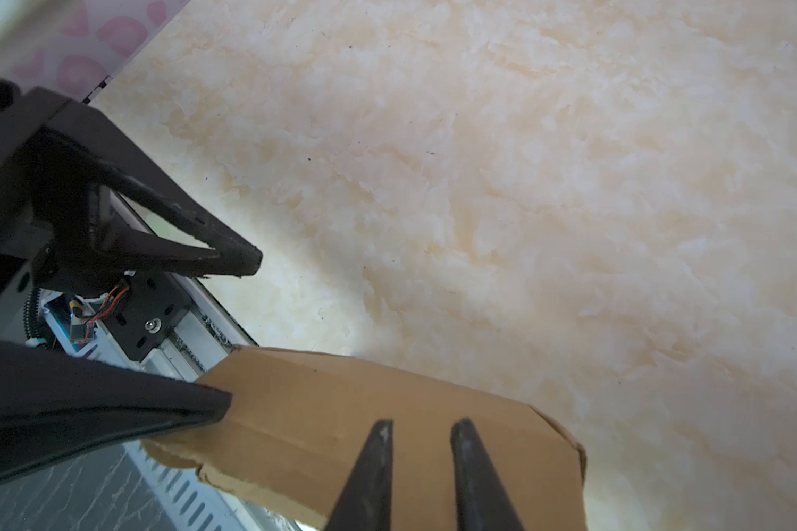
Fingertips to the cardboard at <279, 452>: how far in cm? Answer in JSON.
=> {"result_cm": 5.5}
